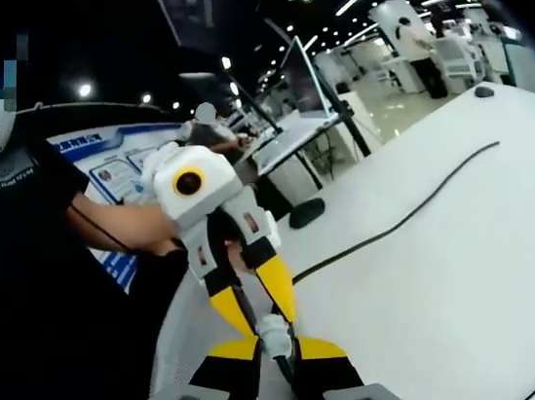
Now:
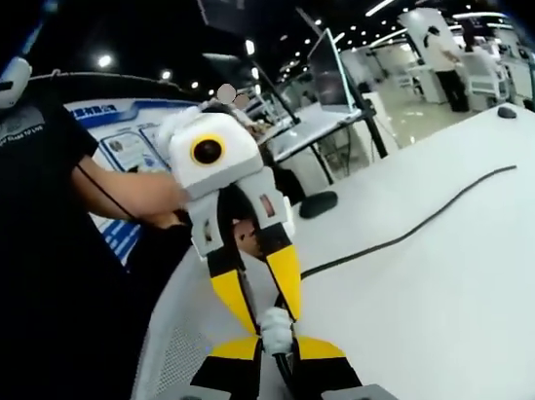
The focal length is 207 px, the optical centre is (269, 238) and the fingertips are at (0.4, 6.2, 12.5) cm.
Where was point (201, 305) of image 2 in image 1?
[204, 323]
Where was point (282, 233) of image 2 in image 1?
[267, 245]
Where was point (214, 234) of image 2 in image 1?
[208, 257]
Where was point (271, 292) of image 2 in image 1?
[267, 301]
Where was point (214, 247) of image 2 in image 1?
[209, 269]
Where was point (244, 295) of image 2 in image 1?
[242, 309]
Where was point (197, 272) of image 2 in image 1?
[197, 294]
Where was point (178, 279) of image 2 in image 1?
[180, 302]
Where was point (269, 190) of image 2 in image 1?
[251, 208]
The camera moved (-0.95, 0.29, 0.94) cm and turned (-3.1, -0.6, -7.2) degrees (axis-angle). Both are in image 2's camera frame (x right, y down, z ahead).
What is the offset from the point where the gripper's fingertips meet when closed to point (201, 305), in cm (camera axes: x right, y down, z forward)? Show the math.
Match in image 1: (204, 323)
Lens distortion: small
Without the rotation = (204, 323) rotated by (3.1, 0.6, 7.2) degrees = (198, 302)
Parallax in x = 198 − 201 = -3 px, too small to triangulate
Depth by eye ≈ 26.7 cm
Right of the camera ≈ -9.5 cm
Down from the camera ≈ 9.4 cm
From the fingertips = (right, down, depth) − fingertips = (-9.5, 9.4, 26.7) − (0.4, 6.2, 12.5) = (-9.9, 3.2, 14.2) cm
Between the fingers? no
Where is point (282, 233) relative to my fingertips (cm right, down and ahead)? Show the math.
Match in image 1: (267, 245)
Lens distortion: small
Without the rotation = (267, 245) rotated by (3.1, 0.6, 7.2) degrees = (269, 234)
Parallax in x = 269 − 282 = -13 px
Pixels from centre = 269 − 269 = 0 px
Depth = (focal length × move right − pixels from centre × move ahead) ÷ parallax = (207 × (-0.95) − 0 × 0.94) ÷ (-13) = (-196.65 − 0) ÷ (-13) = -196.65 ÷ (-13) = 15.1 cm
Right of the camera = (x − centre x) × depth ÷ focal length = (282 − 269) × 15.1 ÷ 207 = 0.9 cm
Down from the camera = (y − centre y) × depth ÷ focal length = (233 − 238) × 15.1 ÷ 207 = -0.4 cm
From the fingertips = (right, down, depth) − fingertips = (0.9, -0.4, 15.1) − (0.4, 6.2, 12.5) = (0.5, -6.6, 2.6) cm
Between the fingers? no
